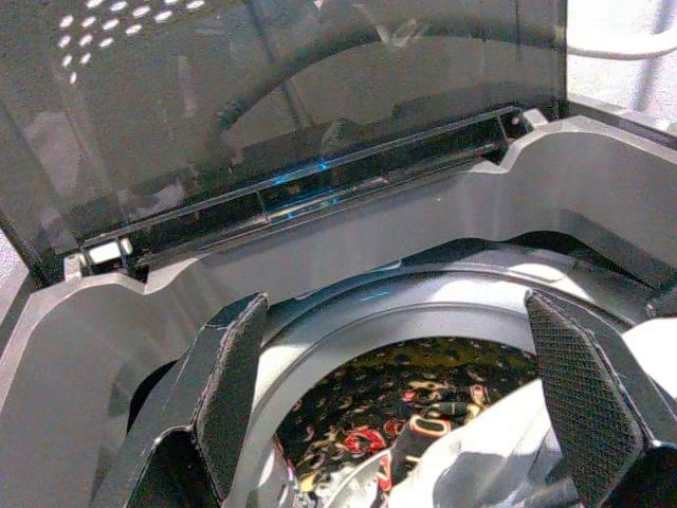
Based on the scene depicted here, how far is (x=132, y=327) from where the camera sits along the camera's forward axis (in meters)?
0.299

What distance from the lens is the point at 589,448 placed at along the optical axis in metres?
0.079

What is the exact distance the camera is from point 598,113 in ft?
1.059

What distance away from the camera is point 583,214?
336 mm

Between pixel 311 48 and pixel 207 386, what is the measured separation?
270 mm

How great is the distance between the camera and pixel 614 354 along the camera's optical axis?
7.8 centimetres

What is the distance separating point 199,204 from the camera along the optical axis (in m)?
0.306

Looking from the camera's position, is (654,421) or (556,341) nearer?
(654,421)

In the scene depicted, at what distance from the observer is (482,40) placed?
12.65 inches

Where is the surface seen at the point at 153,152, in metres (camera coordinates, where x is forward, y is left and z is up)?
(0.292, 0.127, 0.066)

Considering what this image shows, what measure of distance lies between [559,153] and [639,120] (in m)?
0.054

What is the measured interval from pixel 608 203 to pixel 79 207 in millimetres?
375

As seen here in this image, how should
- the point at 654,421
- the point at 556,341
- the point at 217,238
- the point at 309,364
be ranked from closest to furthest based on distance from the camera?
the point at 654,421 → the point at 556,341 → the point at 217,238 → the point at 309,364

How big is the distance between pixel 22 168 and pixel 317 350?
0.974ft

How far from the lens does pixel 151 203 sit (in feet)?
1.007

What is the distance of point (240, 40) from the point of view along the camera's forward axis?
0.899 ft

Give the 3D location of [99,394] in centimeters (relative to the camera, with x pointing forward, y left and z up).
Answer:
(27.7, 15.6, -9.3)

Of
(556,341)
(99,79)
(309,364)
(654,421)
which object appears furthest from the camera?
(309,364)

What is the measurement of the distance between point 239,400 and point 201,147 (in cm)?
24.9

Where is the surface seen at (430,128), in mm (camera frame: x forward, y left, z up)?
(342, -71, 97)

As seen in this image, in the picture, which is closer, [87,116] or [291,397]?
[87,116]

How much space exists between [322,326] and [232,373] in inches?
14.09

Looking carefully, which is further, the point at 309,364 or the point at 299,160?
the point at 309,364
